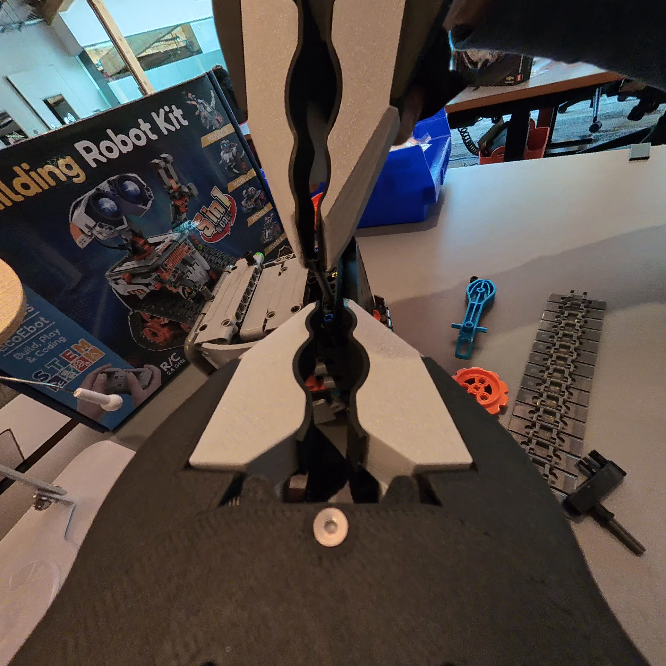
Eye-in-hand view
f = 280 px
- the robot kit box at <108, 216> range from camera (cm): 25.1
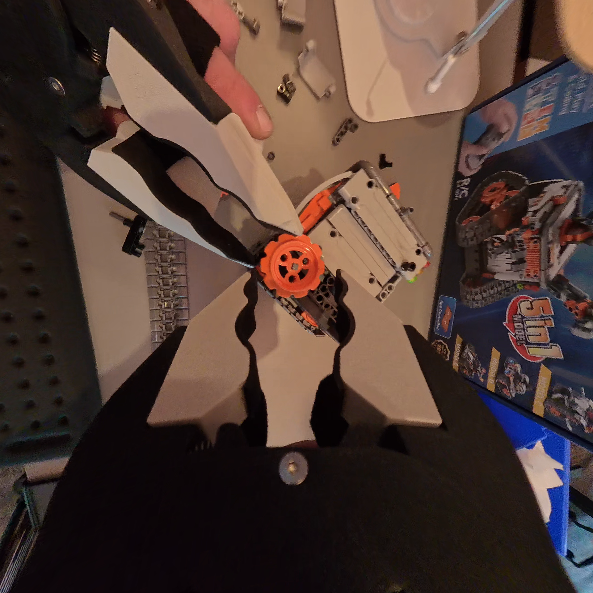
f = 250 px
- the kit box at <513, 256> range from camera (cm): 24.7
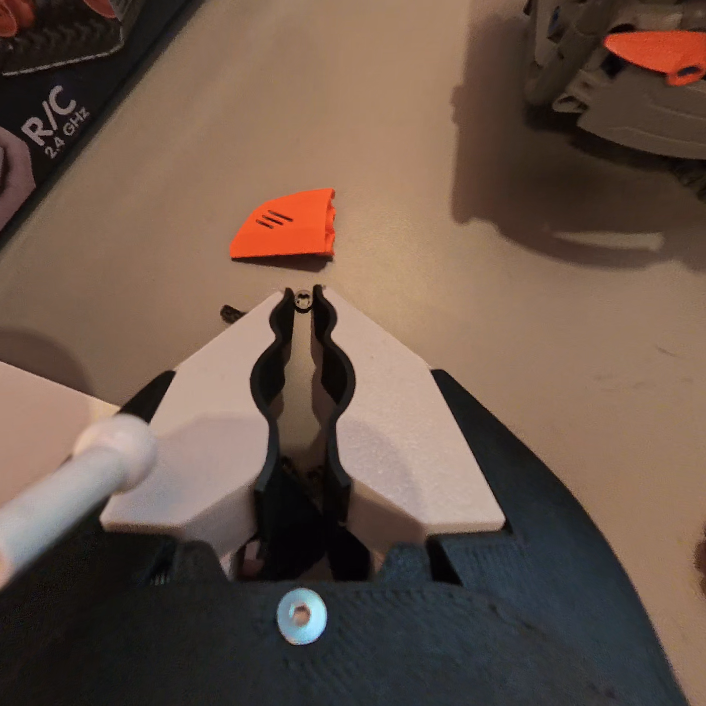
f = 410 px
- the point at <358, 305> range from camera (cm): 15.3
